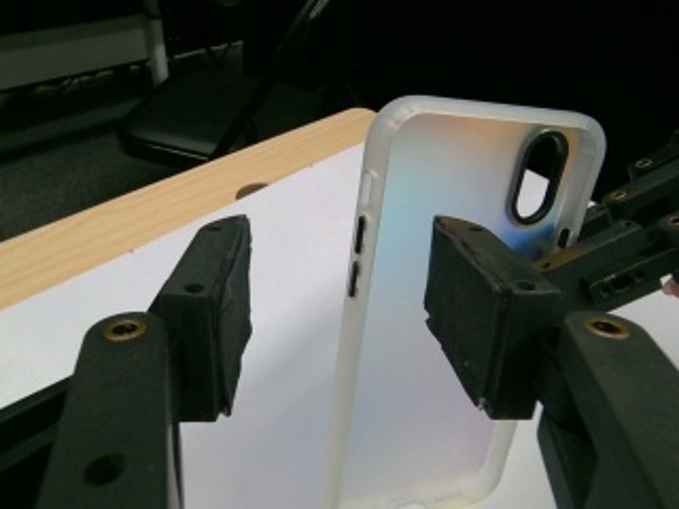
Between pixel [368, 446] and pixel [614, 444], the object deeper in the scene is pixel [368, 446].
In camera coordinates, pixel [667, 253] has a depth of 0.137 metres.
The camera's distance to pixel [26, 30] comes out to 1.360 metres.
Behind pixel [520, 437], at a greater camera distance, sits pixel [143, 66], by 1.706 metres.
